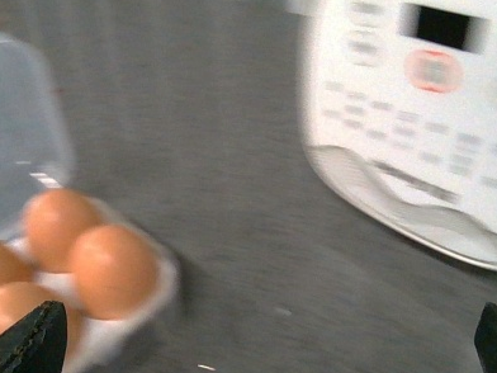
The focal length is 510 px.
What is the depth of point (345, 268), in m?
0.278
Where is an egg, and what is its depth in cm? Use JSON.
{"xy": [113, 261], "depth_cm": 22.7}
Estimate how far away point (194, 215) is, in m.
0.326
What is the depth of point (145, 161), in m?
0.379
